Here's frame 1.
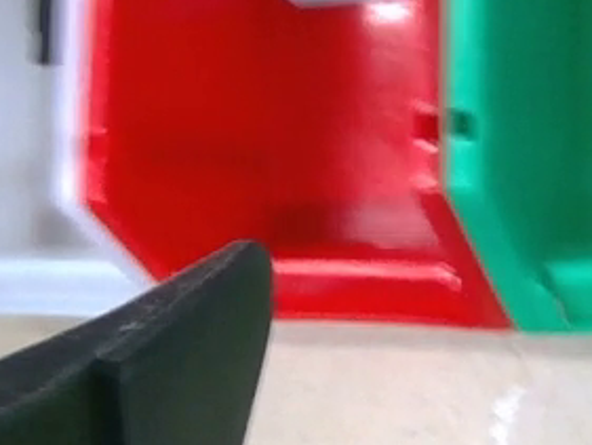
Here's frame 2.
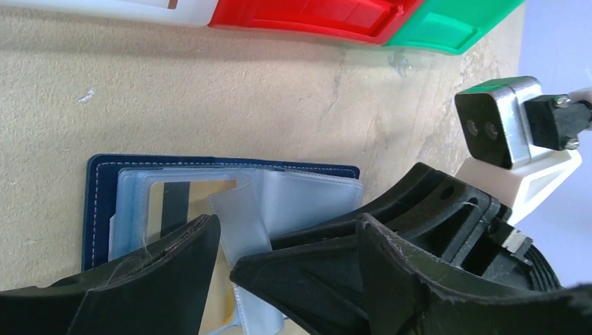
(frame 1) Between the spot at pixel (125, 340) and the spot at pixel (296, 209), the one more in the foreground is the spot at pixel (125, 340).
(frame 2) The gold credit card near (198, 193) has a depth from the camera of 6 in.
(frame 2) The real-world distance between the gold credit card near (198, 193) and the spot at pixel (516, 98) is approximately 6 in.
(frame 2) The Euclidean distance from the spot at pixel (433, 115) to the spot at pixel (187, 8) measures 11 in.
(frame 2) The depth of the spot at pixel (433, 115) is 13 in.
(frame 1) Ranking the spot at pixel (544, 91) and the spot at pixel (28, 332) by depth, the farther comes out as the spot at pixel (28, 332).
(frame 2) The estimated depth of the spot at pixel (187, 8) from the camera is 5 in.
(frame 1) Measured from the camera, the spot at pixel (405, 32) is 13 in away.
